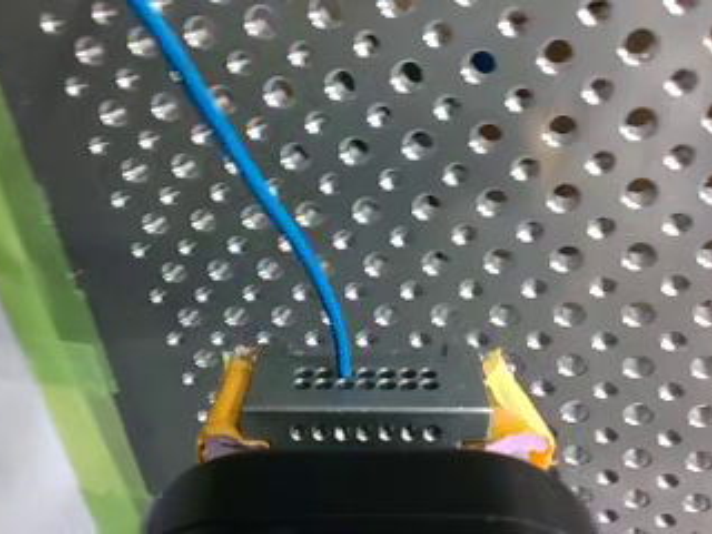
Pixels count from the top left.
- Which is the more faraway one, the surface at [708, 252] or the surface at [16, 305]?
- The surface at [16, 305]
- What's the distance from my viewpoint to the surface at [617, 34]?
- 17.3 cm
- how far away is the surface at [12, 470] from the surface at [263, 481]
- 32.9 cm
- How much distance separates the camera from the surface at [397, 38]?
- 18.8 cm
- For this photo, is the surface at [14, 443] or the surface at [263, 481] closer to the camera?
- The surface at [263, 481]
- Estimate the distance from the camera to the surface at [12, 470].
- 35.1 cm
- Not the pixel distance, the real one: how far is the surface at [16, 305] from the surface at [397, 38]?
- 19.8 cm
